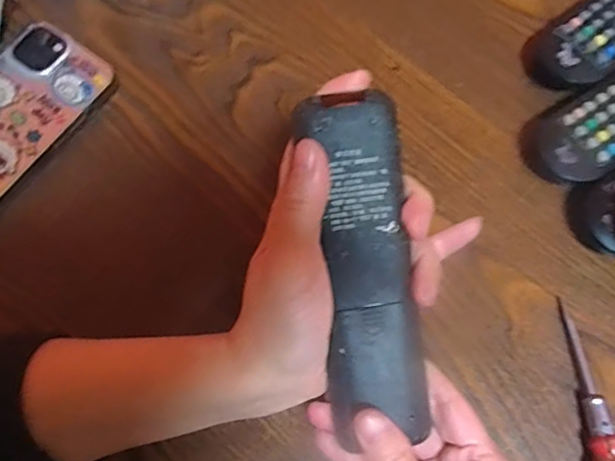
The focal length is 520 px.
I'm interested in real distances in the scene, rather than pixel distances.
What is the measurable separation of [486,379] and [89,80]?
31.5 cm

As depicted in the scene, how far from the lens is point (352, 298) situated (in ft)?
0.71

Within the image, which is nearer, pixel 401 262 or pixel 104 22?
pixel 401 262

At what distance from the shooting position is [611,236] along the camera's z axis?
11.48 inches

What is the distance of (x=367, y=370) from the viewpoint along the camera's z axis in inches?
8.37

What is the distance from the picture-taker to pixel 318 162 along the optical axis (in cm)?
21.0

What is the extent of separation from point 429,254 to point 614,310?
15.5 centimetres

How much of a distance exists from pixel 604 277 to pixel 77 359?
29.6 centimetres

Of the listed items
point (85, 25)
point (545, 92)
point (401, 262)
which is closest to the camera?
point (401, 262)

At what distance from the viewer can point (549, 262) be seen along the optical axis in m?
0.31

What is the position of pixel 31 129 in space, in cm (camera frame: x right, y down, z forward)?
(-17.2, -6.1, 35.1)

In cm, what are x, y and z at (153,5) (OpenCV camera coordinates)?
(-10.8, -15.9, 40.2)

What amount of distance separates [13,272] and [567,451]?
342mm

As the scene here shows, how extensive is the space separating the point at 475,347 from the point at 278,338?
0.14 metres

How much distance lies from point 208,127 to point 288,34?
87mm

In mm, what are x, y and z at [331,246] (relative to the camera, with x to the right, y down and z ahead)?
(11, 8, 219)

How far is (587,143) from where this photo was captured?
0.31m

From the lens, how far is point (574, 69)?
0.33 metres

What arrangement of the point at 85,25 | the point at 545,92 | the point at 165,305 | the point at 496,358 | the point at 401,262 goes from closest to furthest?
the point at 401,262 < the point at 496,358 < the point at 165,305 < the point at 545,92 < the point at 85,25

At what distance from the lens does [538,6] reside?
37.2cm

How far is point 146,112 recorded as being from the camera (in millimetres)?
366

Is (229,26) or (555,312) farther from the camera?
(229,26)

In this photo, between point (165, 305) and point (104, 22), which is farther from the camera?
point (104, 22)
